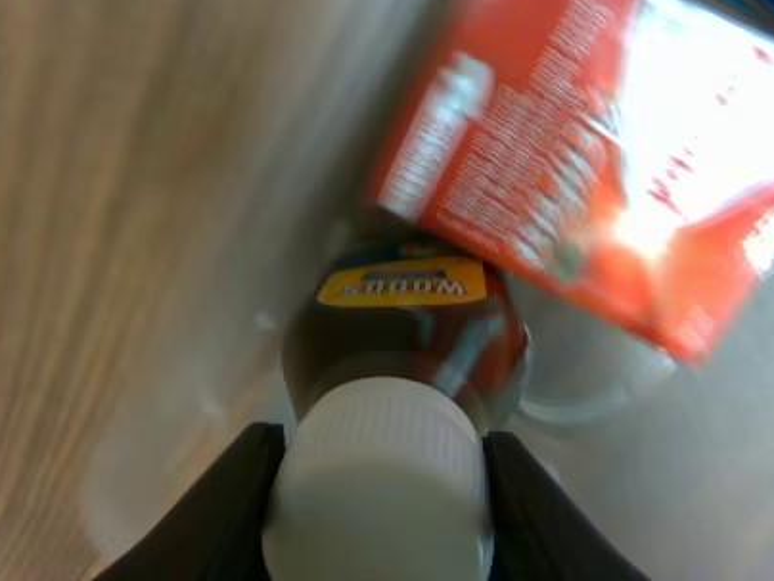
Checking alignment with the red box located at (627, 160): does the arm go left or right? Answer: right
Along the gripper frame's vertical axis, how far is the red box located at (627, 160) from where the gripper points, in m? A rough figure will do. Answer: up by 0.03 meters
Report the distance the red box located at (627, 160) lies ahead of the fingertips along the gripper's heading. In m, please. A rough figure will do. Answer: approximately 0.06 meters
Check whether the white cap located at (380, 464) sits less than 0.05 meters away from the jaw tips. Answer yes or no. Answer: yes
